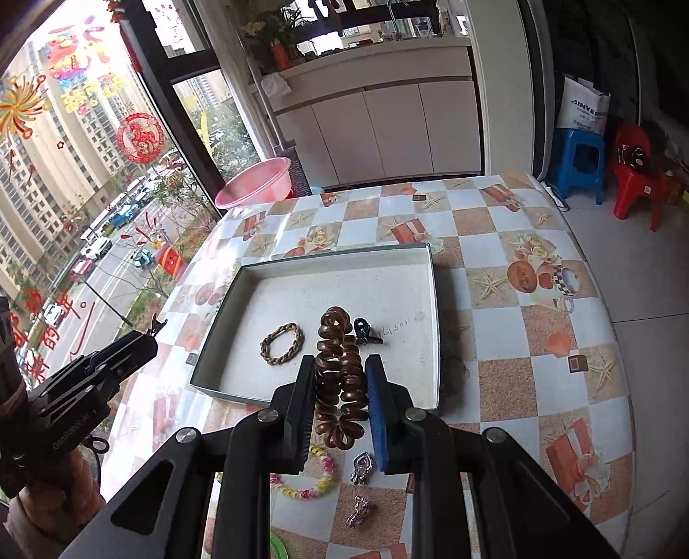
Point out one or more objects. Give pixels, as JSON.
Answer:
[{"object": "brown spiral hair tie", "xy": [340, 379]}, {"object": "pink-yellow bead bracelet", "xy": [318, 480]}, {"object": "braided bracelet", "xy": [282, 344]}]

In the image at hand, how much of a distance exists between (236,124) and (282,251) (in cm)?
136.3

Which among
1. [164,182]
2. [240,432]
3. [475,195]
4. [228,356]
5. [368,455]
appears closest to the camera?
[240,432]

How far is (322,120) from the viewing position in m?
1.309

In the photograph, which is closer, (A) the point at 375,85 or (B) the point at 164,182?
(B) the point at 164,182

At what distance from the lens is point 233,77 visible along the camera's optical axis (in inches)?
42.93

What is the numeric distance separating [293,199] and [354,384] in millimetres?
560

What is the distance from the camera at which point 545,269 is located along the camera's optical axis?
0.937 feet

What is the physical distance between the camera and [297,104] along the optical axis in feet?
4.070

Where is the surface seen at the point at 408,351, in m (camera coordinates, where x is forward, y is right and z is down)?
(0.279, 0.069, 0.077)

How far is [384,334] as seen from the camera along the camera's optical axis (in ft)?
0.985

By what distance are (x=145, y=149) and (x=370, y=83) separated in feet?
3.586

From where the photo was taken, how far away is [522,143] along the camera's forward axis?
1.028 meters

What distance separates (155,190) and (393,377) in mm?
1172

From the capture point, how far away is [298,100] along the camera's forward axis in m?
1.216

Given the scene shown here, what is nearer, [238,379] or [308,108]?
[238,379]

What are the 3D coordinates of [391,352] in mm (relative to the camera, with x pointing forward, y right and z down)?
(283, 51, 79)

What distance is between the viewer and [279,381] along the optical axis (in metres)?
0.295
